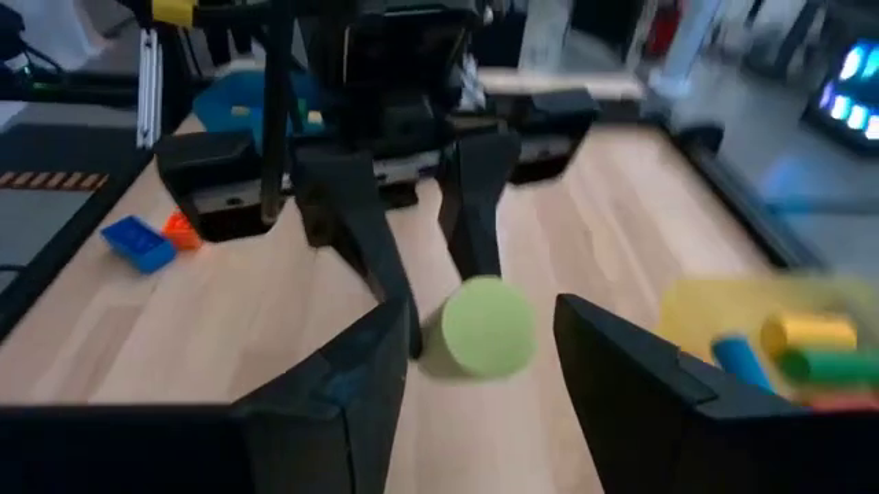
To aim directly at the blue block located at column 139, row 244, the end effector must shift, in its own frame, down.
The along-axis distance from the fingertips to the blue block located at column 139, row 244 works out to 28.7 centimeters.
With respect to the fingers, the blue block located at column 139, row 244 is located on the left.
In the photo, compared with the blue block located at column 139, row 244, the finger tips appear lower.
